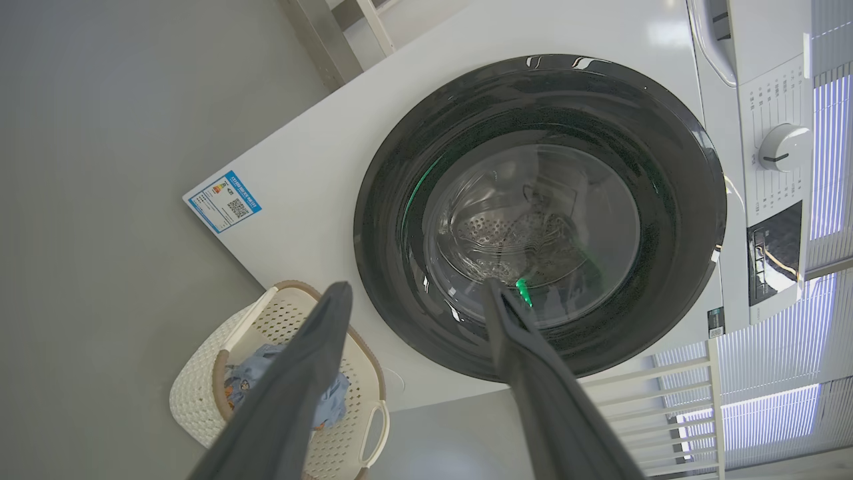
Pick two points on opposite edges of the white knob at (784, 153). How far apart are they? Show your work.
Physical span ~ 5.4 cm
Endpoints: (784, 123), (784, 171)
Apparent span = 171 - 123 = 48 px
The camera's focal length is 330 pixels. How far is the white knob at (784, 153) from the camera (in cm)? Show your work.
Depth = focal length * physical span / apparent span = 330 * 5.4 / 48 = 37.1 cm
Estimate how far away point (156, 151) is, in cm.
49.2
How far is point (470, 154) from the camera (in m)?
0.40
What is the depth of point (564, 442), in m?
0.06
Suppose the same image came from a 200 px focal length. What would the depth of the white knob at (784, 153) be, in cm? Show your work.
Depth = focal length * physical span / apparent span = 200 * 5.4 / 48 = 22.5 cm
